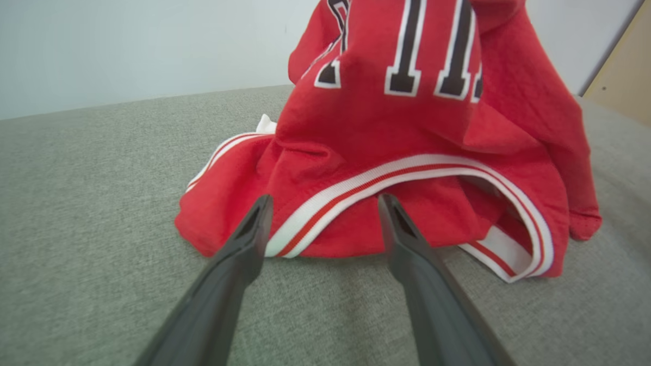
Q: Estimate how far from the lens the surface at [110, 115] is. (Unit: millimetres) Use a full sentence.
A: The range from the camera to the surface at [110, 115] is 234 millimetres.
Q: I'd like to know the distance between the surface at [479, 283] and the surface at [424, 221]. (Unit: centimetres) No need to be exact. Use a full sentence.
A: Going straight from the surface at [479, 283] to the surface at [424, 221] covers 5 centimetres.
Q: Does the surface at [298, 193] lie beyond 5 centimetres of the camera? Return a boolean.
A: True
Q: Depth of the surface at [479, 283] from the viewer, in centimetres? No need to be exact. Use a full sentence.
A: The distance between the lens and the surface at [479, 283] is 14 centimetres.
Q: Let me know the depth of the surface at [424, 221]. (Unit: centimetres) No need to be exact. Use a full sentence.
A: The surface at [424, 221] appears at a camera distance of 13 centimetres.
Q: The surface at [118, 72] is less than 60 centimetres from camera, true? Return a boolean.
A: True
